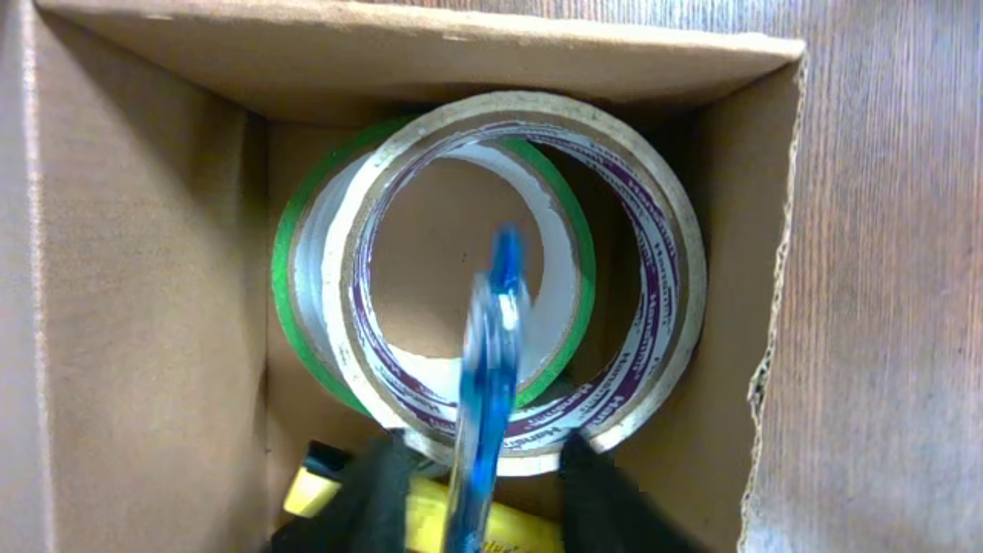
Prompt: Would a move to the left bring the gripper in line with the tape roll near 608,406? Format: JSON
Response: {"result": false}

Prompt: If we only count the gripper's forward direction, how far is the tape roll near 608,406 from the fingertips? [centimetres] Format: JSON
Response: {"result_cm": 2.7}

